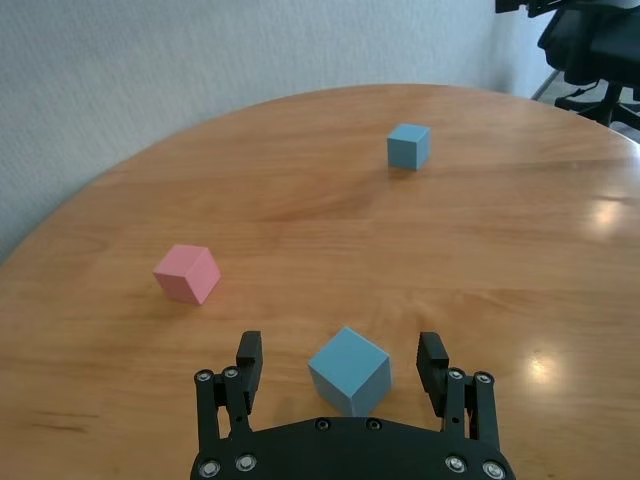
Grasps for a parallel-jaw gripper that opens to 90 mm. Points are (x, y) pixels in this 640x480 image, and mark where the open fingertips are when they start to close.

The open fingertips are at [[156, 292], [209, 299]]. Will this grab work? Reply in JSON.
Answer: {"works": true}

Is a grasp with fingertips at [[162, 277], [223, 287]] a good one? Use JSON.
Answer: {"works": true}

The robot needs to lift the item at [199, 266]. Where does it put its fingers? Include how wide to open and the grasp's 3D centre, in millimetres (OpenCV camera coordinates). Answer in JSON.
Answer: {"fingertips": [[184, 316], [227, 256]], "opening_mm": 61, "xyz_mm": [-80, 30, 290]}

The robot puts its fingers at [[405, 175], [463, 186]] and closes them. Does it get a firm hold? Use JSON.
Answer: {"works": false, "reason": "misses"}

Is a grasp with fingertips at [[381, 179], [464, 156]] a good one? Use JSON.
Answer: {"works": false, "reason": "slips"}

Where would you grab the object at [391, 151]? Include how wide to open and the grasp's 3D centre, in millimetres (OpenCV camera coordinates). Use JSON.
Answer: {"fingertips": [[384, 150], [435, 158]], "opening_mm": 53, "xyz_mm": [91, -87, 380]}

